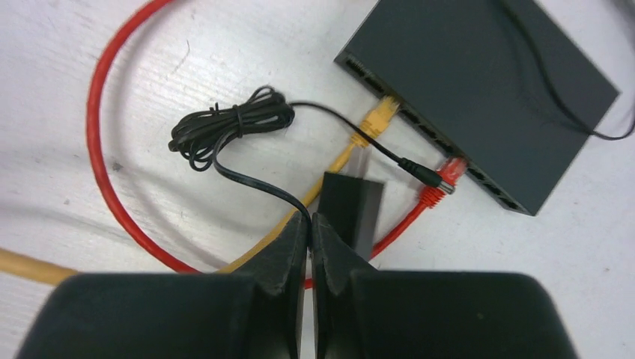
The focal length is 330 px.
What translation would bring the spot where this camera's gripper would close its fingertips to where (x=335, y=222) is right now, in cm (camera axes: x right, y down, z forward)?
(1.4, 0.5, 2.3)

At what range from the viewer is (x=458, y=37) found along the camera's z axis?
18.3 cm

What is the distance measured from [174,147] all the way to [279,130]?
0.193 ft

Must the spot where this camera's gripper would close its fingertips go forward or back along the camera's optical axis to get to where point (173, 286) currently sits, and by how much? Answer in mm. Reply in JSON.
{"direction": "back", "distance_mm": 117}

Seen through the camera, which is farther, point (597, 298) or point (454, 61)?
point (597, 298)

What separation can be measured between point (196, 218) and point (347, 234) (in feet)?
0.284

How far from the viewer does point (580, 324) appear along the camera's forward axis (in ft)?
0.823

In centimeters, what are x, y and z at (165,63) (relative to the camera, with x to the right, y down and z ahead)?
(-8.1, -6.3, 17.5)

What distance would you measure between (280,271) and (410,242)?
15.4cm

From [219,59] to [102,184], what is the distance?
8.9cm

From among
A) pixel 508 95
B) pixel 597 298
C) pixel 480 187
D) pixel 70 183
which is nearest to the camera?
pixel 70 183

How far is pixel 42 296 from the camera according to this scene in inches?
6.81

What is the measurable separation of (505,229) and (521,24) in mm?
134

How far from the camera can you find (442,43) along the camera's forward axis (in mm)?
182

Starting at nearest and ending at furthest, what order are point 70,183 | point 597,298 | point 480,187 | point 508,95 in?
1. point 70,183
2. point 508,95
3. point 480,187
4. point 597,298

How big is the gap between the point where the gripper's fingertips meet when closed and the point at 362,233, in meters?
0.035

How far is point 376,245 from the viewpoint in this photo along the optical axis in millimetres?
207

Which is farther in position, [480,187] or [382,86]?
[480,187]

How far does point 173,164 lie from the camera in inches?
7.11

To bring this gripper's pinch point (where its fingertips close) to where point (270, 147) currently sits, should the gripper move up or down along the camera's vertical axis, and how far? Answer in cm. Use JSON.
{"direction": "up", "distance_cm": 3.7}

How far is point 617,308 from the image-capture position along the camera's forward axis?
25.7 cm

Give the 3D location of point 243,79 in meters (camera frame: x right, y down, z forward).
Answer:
(-0.040, -0.056, 0.184)

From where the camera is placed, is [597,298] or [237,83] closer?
[237,83]

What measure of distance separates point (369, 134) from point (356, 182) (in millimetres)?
34

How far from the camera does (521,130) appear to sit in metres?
0.196

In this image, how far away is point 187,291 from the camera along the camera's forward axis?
0.032 m

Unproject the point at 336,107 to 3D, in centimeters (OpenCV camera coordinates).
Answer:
(1.3, -4.3, 19.6)
